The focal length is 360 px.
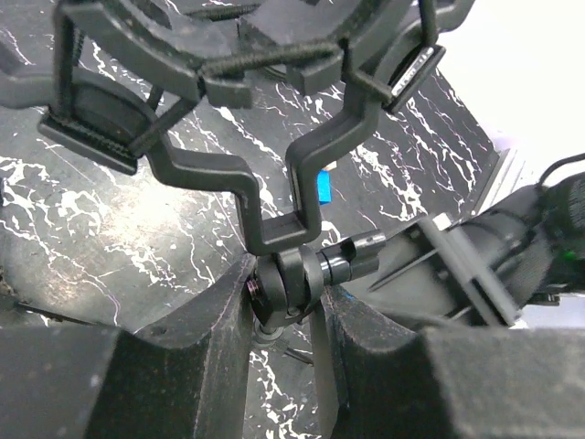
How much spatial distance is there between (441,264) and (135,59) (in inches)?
7.98

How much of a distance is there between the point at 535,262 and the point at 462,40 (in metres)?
0.510

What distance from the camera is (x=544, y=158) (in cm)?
67.4

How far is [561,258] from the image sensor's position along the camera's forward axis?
270mm

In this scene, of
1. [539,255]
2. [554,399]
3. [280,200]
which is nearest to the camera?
[554,399]

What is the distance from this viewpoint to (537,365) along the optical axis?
0.105ft

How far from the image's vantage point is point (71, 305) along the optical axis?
0.315 m

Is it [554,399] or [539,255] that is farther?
[539,255]

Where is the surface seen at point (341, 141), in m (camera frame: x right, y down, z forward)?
(0.013, -0.018, 0.082)

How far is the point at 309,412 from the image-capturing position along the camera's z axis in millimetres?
402

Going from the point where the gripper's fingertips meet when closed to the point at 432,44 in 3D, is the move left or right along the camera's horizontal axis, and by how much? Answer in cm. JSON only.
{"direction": "right", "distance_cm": 3.0}

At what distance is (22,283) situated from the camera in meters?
0.301

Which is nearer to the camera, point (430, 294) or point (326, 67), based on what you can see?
point (326, 67)

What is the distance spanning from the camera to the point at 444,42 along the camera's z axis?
0.610 meters

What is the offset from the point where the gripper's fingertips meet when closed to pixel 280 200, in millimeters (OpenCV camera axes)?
(-5, -44, 282)

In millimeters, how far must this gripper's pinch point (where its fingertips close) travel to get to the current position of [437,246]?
111

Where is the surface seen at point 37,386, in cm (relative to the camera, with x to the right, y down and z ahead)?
(-2.2, 1.4, 3.1)

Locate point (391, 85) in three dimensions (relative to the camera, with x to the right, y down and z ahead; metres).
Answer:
(0.021, -0.028, 0.072)

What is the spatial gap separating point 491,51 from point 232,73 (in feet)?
2.230

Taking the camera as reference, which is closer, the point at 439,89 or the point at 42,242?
the point at 42,242

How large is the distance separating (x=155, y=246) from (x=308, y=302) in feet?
0.920

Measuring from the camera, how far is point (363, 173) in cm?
50.2

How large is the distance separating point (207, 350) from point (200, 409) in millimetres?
11

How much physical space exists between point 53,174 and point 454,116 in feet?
1.996

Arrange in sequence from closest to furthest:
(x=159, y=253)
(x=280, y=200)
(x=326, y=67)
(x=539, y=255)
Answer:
(x=326, y=67), (x=539, y=255), (x=159, y=253), (x=280, y=200)

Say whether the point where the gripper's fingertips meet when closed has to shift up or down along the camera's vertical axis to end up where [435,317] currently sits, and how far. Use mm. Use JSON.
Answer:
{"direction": "down", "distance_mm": 36}

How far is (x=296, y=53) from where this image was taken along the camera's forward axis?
0.061 metres
